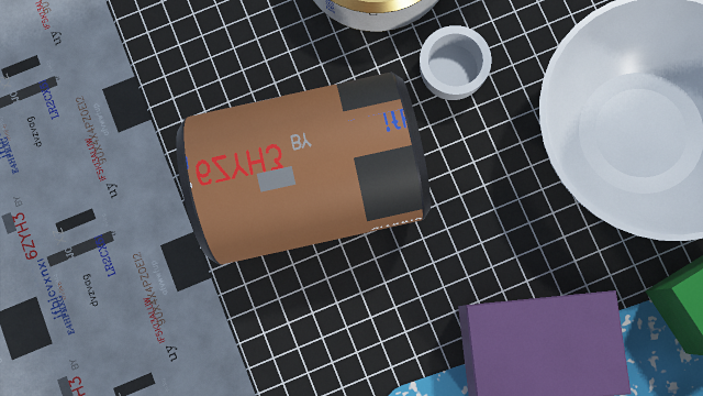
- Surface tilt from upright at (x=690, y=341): 0°
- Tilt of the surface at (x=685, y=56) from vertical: 43°
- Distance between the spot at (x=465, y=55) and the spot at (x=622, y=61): 83 millimetres
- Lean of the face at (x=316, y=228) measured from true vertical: 28°
